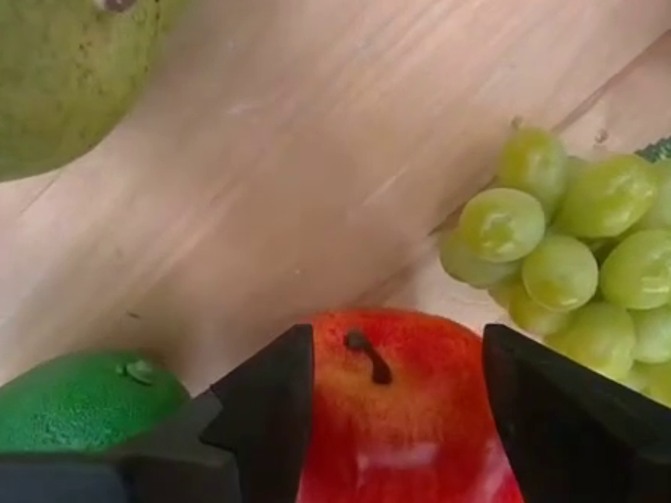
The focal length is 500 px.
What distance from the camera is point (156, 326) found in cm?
14.1

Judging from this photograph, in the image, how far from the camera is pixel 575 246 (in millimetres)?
112

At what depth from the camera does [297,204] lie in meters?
0.134

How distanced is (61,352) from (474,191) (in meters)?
0.125

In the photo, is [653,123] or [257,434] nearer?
[257,434]

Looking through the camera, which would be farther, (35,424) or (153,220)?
(153,220)

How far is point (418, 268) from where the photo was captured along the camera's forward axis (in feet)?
0.503

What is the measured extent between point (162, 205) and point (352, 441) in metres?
0.073

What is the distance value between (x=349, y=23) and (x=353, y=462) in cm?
9.5

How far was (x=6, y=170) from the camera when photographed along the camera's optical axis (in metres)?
0.066

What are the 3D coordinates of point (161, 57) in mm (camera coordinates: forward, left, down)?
(109, 38, -42)

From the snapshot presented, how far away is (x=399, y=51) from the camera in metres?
0.121

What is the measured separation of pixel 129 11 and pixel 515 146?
3.55 inches

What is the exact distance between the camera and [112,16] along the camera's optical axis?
0.063 meters

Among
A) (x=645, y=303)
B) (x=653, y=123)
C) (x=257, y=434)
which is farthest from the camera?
(x=653, y=123)

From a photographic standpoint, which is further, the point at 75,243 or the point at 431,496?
the point at 75,243

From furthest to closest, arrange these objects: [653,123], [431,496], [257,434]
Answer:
[653,123], [431,496], [257,434]

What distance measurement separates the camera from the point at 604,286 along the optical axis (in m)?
0.122

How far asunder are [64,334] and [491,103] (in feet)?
0.431

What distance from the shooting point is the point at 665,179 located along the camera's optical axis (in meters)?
0.114

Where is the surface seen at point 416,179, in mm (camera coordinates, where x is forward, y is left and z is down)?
(139, -23, -20)

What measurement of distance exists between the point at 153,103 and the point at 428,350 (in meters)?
0.083

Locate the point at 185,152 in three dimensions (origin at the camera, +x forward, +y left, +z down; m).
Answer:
(0.120, 0.036, -0.024)
